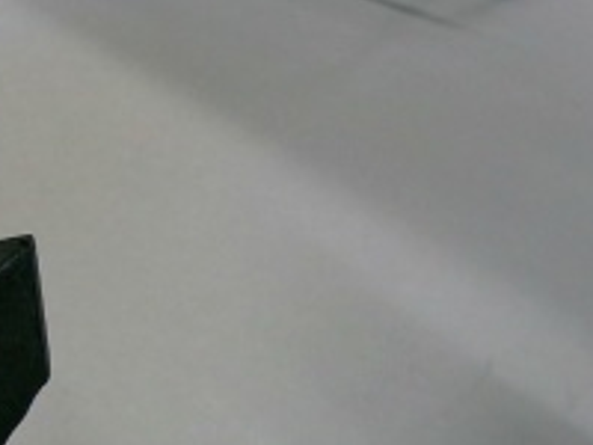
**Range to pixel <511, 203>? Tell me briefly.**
It's roughly 17.2 cm from the lens.

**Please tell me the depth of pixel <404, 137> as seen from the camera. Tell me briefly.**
19.4 cm, roughly.

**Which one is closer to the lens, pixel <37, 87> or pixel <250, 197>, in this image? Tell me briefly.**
Pixel <250, 197>, it seems.

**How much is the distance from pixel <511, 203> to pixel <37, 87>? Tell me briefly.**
approx 18.8 cm

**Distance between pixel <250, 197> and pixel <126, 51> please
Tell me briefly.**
My estimate is 10.2 cm.

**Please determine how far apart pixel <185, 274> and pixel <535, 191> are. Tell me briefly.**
Around 9.9 cm, point to point.

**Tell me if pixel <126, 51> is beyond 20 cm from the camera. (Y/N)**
Y

